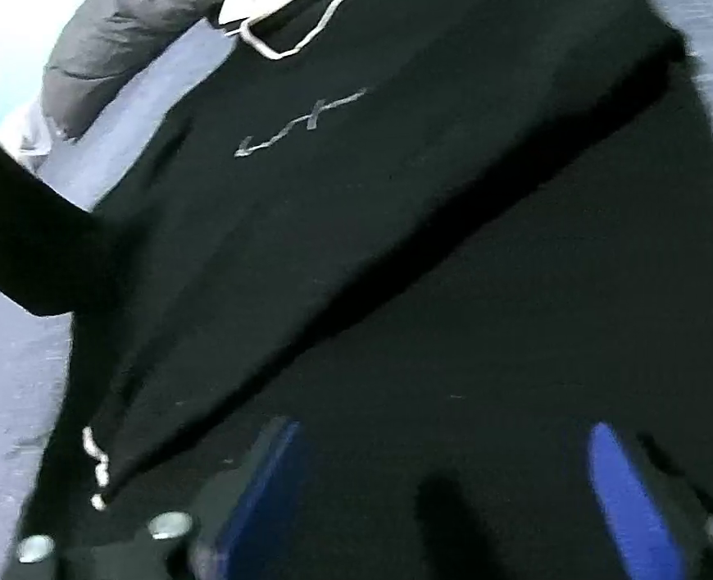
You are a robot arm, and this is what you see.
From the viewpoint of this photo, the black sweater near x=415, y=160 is 8.6 inches away.
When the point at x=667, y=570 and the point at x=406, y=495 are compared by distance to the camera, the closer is the point at x=667, y=570.
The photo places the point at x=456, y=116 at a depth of 8.6 inches.
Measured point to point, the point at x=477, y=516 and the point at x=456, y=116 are 6.7 inches apart.
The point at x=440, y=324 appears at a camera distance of 6.9 inches.
